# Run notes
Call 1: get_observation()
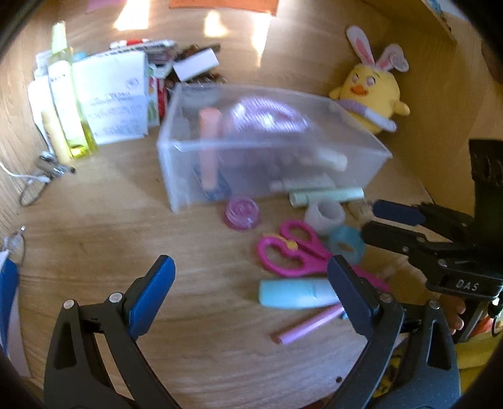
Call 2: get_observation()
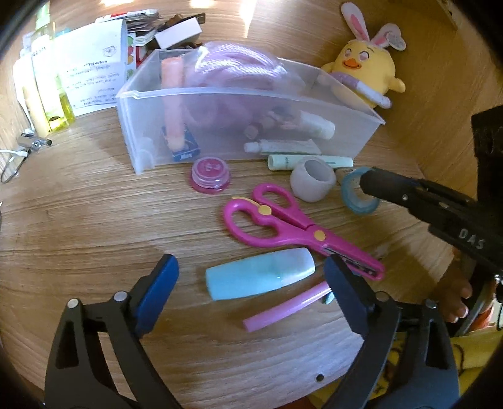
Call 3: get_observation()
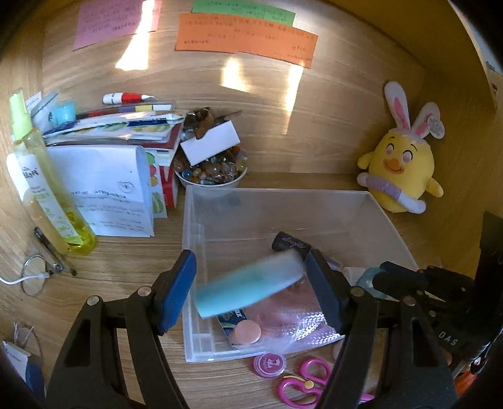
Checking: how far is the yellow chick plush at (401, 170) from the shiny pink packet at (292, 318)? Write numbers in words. Fourteen inches.
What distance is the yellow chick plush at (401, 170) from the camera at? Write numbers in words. Eleven inches.
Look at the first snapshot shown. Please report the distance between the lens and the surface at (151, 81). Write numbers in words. Nine inches.
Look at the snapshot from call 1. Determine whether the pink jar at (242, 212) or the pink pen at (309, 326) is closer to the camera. The pink pen.
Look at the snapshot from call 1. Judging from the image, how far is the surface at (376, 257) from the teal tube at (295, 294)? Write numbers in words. Five inches.
